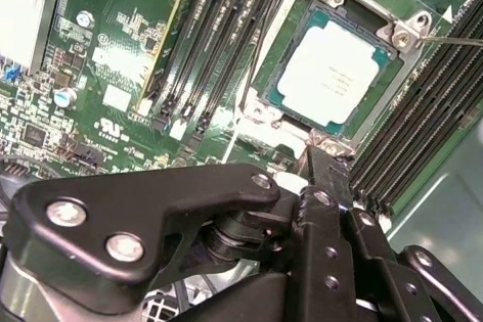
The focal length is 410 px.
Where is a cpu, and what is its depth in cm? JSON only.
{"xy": [333, 67], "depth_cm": 20.8}
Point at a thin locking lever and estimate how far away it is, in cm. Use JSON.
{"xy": [476, 43], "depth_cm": 16.3}
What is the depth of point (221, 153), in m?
0.24
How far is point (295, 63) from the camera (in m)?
0.21
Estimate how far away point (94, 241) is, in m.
0.07
